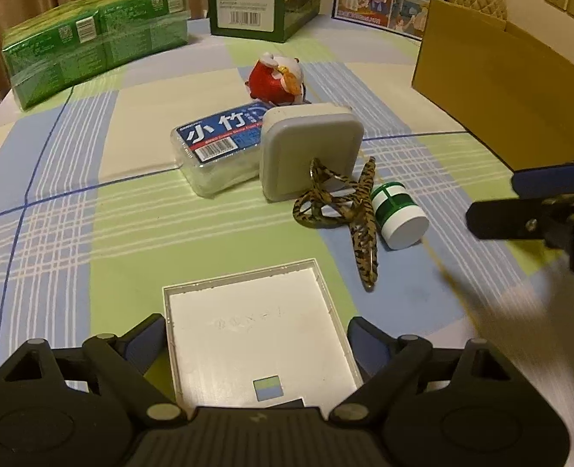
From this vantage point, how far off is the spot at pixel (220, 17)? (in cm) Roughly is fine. 42 centimetres
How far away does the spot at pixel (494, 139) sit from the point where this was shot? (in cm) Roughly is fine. 29 centimetres
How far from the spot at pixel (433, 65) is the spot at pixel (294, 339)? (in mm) 354 millimetres
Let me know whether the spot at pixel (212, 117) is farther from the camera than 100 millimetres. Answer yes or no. Yes
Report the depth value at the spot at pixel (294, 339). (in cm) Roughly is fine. 15 centimetres
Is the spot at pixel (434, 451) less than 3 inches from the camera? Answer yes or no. Yes
